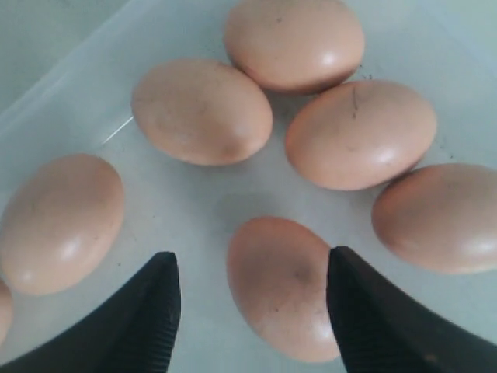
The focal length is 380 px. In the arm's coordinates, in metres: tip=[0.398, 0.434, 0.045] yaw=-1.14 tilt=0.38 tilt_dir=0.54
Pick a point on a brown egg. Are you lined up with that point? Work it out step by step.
Brown egg: pixel (63, 219)
Going straight down, the gripper lands at: (252, 261)
Offset right in the picture ~ -0.071 m
Offset up in the picture ~ 0.015 m
Picture right, in the arm's axes = (cos(yaw), sin(yaw)) = (cos(-1.14), sin(-1.14)) = (0.418, -0.909)
Picture up, in the arm's axes = (-sin(yaw), cos(yaw)) = (0.909, 0.418)
Move = offset right * picture right + offset up * picture up = -0.071 * (0.418, -0.909) + 0.015 * (0.909, 0.418) = (-0.016, 0.071) m
Target = tip + move = (0.398, 0.434) + (-0.016, 0.071) = (0.382, 0.505) m
Distance to move = sqrt((-0.016)**2 + 0.071**2) = 0.073 m
Lined up (within 0.02 m)? 0.073 >= 0.02, so no
